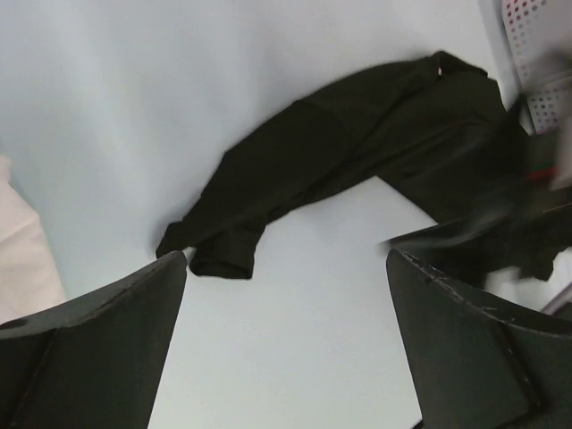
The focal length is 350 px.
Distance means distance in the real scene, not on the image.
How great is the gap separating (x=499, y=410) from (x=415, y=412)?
18.04 inches

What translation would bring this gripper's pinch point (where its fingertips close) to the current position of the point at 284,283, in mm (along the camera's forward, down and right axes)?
(216, 52, -3)

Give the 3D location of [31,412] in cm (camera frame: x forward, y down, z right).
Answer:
(6.5, 3.6, -4.8)

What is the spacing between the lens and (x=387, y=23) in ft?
1.379

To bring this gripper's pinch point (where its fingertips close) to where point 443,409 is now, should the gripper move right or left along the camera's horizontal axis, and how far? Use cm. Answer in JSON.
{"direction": "right", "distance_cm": 4.5}

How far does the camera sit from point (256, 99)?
0.347m

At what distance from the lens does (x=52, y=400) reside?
67mm

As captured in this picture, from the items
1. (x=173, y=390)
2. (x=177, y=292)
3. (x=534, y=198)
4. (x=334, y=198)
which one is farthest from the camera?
(x=334, y=198)

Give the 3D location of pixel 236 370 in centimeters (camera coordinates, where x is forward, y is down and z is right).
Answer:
(34.4, 15.2, -5.2)

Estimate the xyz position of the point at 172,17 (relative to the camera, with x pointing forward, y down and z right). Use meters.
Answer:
(0.310, -0.179, -0.104)

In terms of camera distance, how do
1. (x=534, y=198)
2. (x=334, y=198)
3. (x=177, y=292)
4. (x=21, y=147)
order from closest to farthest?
(x=177, y=292) → (x=534, y=198) → (x=21, y=147) → (x=334, y=198)

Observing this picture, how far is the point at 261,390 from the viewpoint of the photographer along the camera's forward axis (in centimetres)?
35.7

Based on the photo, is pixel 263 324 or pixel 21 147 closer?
pixel 21 147

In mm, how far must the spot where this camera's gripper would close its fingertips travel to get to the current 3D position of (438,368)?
72

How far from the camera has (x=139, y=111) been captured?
0.299 m

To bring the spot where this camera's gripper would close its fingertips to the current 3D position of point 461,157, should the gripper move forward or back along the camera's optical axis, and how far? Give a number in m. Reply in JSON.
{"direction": "forward", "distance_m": 0.085}

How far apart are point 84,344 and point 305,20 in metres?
0.383

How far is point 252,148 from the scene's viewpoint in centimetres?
33.4

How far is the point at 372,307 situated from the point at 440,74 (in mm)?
295

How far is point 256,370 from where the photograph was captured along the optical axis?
35.4cm

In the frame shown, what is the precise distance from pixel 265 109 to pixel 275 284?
0.179 meters

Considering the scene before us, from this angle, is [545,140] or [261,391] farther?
[261,391]

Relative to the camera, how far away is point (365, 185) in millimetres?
410

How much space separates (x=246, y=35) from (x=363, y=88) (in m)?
0.128

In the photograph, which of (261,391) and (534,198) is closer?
(534,198)

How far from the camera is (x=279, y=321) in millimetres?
364

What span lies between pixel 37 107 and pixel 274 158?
195mm
